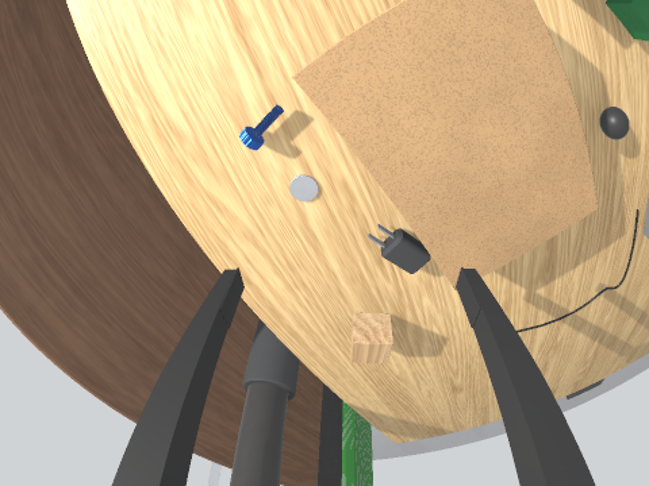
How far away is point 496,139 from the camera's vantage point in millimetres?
140

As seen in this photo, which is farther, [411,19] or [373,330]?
[373,330]

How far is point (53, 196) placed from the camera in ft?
1.033

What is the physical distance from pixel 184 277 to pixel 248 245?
352mm

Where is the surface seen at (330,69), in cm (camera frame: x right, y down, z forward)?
(0.1, -8.6, 13.0)

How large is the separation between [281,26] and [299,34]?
14 millimetres

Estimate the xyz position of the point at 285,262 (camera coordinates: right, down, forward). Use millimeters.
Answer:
(-39, 19, 294)

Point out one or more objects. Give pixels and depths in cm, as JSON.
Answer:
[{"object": "bolt", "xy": [254, 135], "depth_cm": 20.7}, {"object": "ball", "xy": [614, 123], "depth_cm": 14.4}, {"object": "coin", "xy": [303, 188], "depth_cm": 24.2}, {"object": "charger", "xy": [402, 250], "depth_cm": 24.9}, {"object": "cube", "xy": [371, 338], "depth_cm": 30.0}, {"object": "box", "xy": [461, 126], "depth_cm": 13.9}]

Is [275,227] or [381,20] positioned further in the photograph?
[275,227]

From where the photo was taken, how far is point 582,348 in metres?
0.376

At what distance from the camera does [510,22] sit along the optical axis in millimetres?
99

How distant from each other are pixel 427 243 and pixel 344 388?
360mm

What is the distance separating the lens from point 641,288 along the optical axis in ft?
0.913

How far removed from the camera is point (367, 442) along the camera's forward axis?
1.782m

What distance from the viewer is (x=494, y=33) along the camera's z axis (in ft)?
0.345

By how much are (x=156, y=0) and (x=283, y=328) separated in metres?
0.372

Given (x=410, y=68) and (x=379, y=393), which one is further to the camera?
(x=379, y=393)

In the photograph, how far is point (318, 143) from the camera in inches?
8.65
